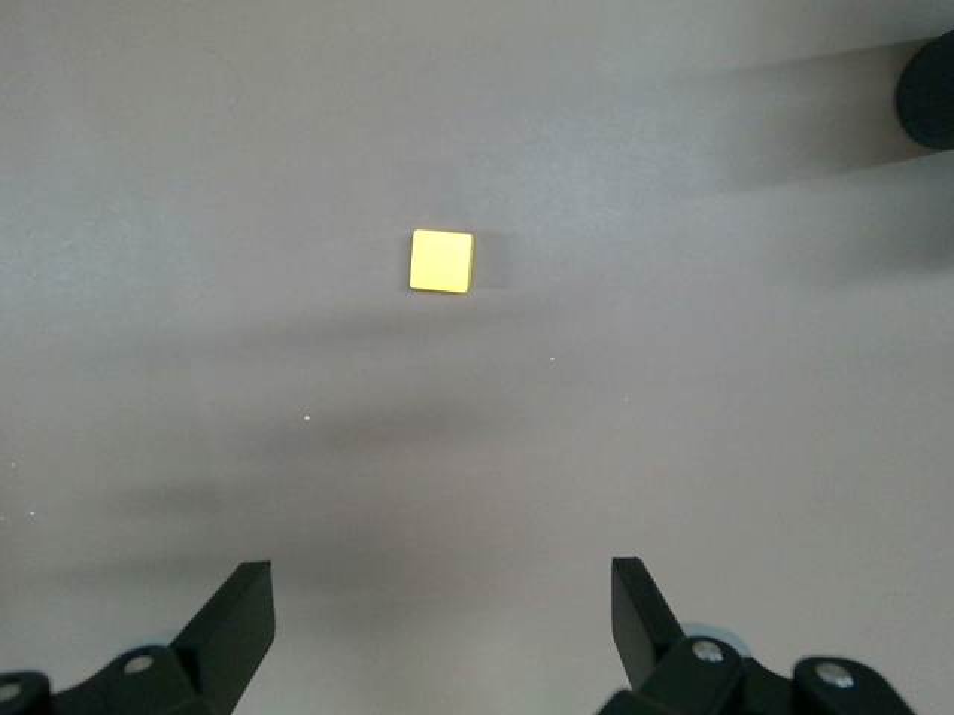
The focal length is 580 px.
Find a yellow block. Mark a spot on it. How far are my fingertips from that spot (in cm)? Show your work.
Where the fingertips would meet: pixel (442, 569), depth ≈ 16.4 cm
Yellow block: pixel (441, 253), depth ≈ 49.0 cm
Ahead = object depth - fingertip depth = 49.0 - 16.4 = 32.6 cm
Right of the fingertips ≈ -2.2 cm
Down from the fingertips ≈ -15.0 cm
Total distance = sqrt(ahead^2 + right^2 + down^2) = sqrt(32.6^2 + (-2.2)^2 + (-15.0)^2) = 36.0 cm
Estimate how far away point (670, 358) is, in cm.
54.6
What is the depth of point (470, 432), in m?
0.566
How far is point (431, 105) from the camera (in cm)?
51.0
